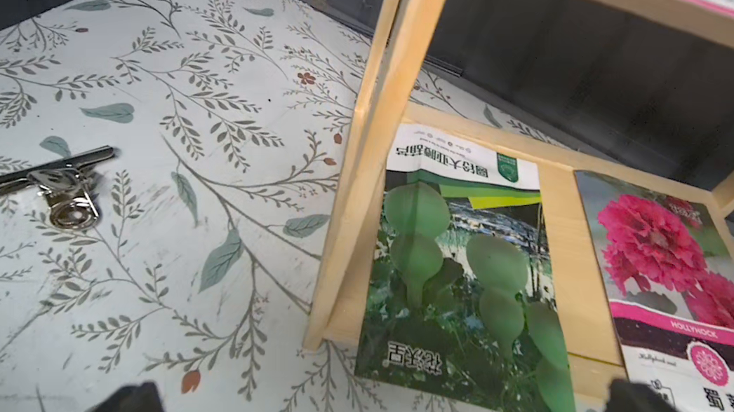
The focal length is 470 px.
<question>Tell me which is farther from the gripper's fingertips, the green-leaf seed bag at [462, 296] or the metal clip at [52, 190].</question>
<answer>the metal clip</answer>
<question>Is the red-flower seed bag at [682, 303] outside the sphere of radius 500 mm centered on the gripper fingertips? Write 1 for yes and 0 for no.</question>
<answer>0</answer>
